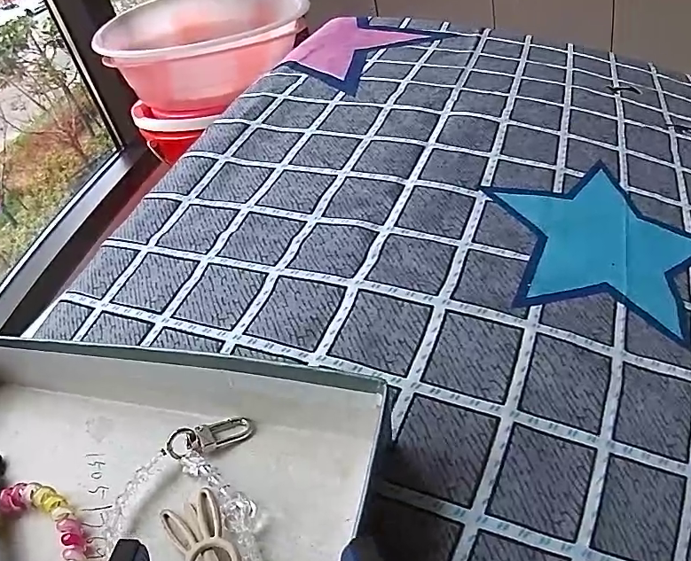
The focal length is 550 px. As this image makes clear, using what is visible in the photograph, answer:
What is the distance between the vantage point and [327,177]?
30.9 centimetres

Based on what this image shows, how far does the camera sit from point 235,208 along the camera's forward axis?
297 mm

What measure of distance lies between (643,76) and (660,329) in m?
0.300

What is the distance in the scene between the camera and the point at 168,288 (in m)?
0.258

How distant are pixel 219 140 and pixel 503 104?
19.3cm

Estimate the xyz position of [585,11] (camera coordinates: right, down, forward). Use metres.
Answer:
(0.574, -0.655, 1.078)

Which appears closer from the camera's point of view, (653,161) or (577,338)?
(577,338)

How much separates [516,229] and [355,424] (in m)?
0.138

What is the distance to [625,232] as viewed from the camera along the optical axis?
0.258 meters

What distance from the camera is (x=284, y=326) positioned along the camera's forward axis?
23.0 cm

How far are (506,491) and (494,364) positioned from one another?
0.053m

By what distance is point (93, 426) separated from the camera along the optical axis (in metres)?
0.199

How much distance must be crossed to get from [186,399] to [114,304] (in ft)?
0.287

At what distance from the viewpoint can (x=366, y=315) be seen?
0.759 feet

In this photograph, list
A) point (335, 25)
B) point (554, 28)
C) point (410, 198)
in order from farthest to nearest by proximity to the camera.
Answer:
point (554, 28)
point (335, 25)
point (410, 198)

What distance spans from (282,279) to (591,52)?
1.259 feet

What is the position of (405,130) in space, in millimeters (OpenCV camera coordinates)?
(40, -96, 339)

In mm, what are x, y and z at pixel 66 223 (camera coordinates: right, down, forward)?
(-549, -138, 1001)

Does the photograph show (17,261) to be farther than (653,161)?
Yes

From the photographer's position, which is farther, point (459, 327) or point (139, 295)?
point (139, 295)

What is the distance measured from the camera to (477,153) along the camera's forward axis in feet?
1.030

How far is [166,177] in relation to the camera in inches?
12.90

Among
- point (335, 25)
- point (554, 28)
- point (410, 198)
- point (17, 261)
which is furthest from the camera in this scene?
point (554, 28)
